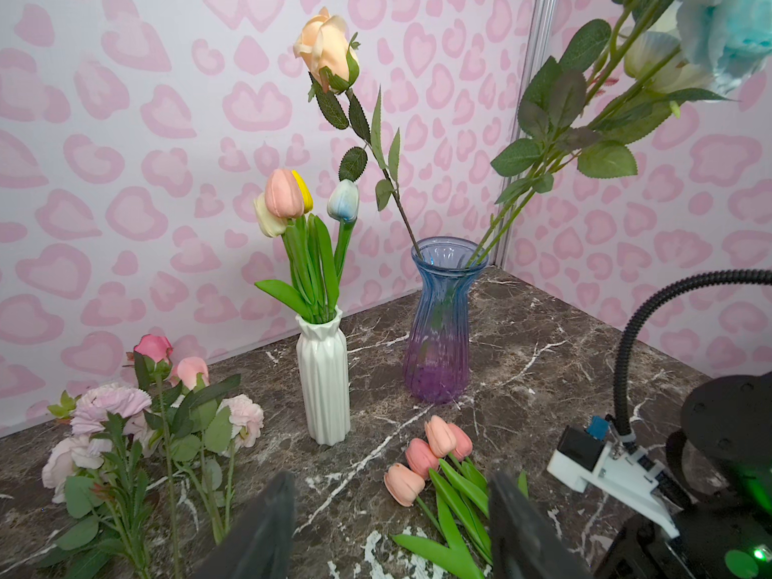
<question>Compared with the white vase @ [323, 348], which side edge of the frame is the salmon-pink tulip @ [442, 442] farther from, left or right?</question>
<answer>left</answer>
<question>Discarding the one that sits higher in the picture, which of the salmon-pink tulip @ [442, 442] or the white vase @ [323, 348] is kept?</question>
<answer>the salmon-pink tulip</answer>
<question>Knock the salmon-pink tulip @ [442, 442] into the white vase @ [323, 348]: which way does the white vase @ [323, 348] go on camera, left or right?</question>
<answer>left</answer>
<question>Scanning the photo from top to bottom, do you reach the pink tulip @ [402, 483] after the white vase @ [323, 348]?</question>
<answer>yes</answer>
